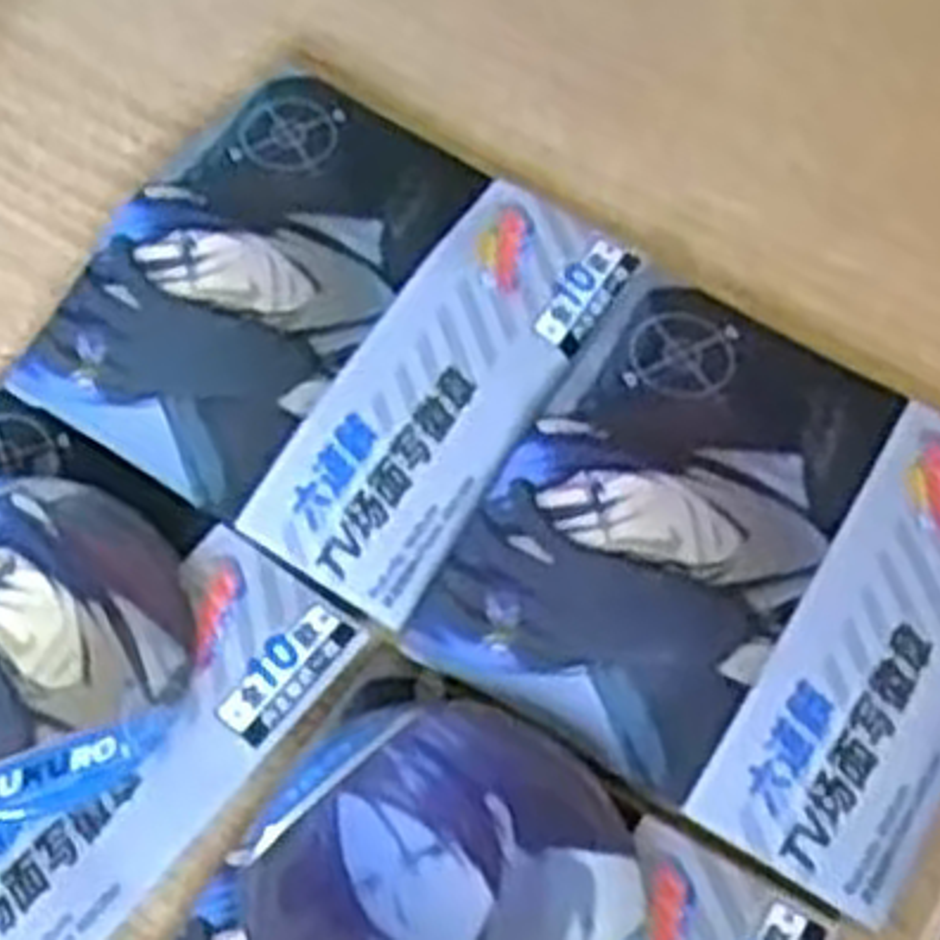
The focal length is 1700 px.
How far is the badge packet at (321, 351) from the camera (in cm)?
29.7
